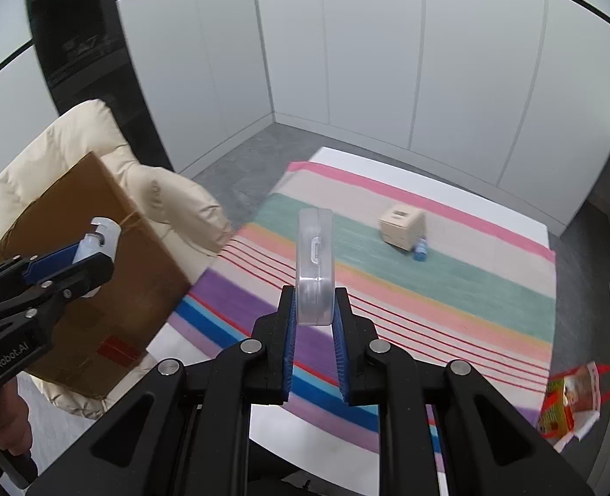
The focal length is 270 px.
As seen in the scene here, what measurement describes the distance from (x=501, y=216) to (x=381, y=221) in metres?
0.270

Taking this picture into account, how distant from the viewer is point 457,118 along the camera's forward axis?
88.5cm

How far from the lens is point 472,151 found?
3.093ft

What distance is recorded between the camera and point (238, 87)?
1234mm

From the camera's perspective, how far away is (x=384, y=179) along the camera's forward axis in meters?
0.498

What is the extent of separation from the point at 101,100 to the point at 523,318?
4.576 feet

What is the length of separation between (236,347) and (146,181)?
51.6cm

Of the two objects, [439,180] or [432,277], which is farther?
[439,180]

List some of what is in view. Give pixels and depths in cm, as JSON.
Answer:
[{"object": "white table", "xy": [503, 212], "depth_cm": 41.9}]

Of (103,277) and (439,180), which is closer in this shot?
(103,277)

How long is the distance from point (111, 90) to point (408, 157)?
4.553ft

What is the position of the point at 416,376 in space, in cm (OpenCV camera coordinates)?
(3.1, 3.7, 6.5)

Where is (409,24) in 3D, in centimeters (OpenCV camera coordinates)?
(40.5, -85.0, 70.0)

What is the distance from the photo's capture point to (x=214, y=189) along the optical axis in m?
1.244

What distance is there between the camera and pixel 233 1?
86.2cm

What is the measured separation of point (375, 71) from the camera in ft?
3.140

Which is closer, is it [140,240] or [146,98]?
[140,240]

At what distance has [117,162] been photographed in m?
0.506
